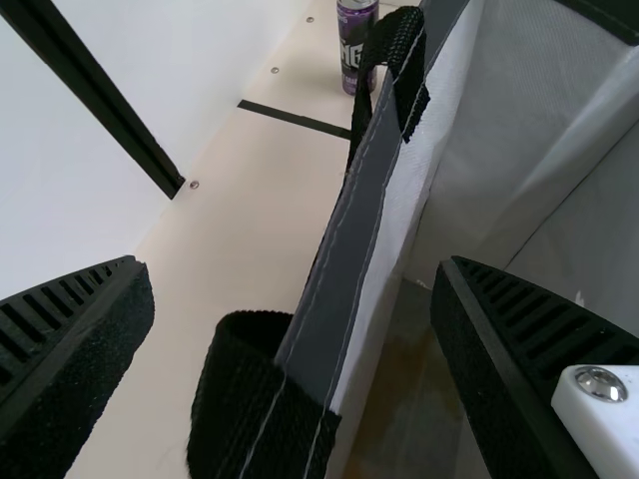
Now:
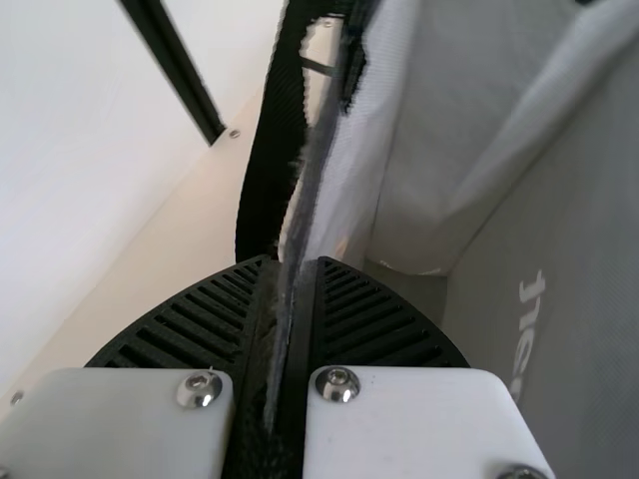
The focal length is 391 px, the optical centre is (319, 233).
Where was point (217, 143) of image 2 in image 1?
[178, 195]
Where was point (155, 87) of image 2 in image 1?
[108, 151]
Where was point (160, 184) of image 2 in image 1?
[124, 242]
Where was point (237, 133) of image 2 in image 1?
[196, 184]
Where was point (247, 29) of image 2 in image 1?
[195, 84]
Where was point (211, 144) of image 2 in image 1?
[172, 197]
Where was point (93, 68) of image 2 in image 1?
[41, 142]
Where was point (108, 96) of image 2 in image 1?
[60, 166]
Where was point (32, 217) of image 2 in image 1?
out of view
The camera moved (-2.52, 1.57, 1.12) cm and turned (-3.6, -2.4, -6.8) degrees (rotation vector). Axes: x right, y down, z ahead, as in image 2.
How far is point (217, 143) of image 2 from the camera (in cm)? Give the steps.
Match in image 1: (178, 195)
Lens distortion: small
Without the rotation = (178, 195) rotated by (3.6, 2.4, 6.8) degrees = (202, 155)
Disparity in x = 202 - 217 = -15 px
Pixels from centre = 202 - 319 = -117 px
Depth = (focal length * move right - pixels from centre * move ahead) / disparity = (391 * (-2.52) - (-117) * 1.12) / (-15) = (-985.32 - (-131.04)) / (-15) = -854.28 / (-15) = 57.0 cm
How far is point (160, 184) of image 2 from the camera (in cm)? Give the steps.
Match in image 1: (124, 242)
Lens distortion: small
Without the rotation = (124, 242) rotated by (3.6, 2.4, 6.8) degrees = (145, 196)
Disparity in x = 145 - 160 = -15 px
Pixels from centre = 145 - 319 = -174 px
Depth = (focal length * move right - pixels from centre * move ahead) / disparity = (391 * (-2.52) - (-174) * 1.12) / (-15) = (-985.32 - (-194.88)) / (-15) = -790.44 / (-15) = 52.7 cm
